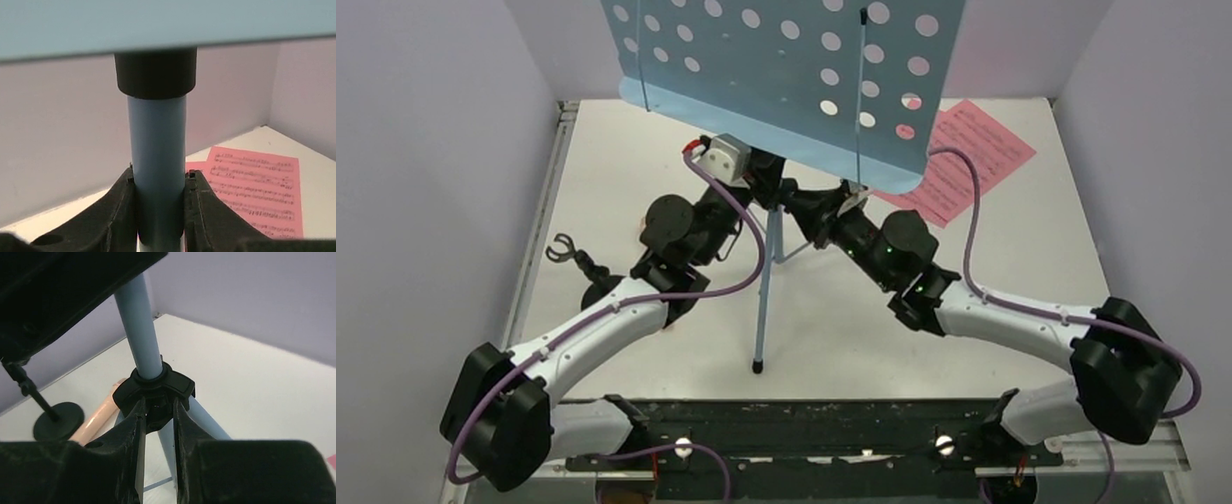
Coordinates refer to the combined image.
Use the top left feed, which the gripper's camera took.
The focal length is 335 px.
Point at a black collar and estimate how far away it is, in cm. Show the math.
Pixel: (155, 72)
Edges: (116, 78), (195, 72)
Size in the image = √((195 - 116)² + (78 - 72)²) = 79 px
Actual size ≈ 2.5 cm
Distance = focal length × actual size / size in the image = 335 × 2.5 / 79 = 10.6 cm
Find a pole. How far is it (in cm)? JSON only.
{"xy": [157, 158], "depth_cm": 11.5}
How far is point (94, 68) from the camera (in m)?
0.58
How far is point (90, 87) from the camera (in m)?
0.59
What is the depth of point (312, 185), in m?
0.71
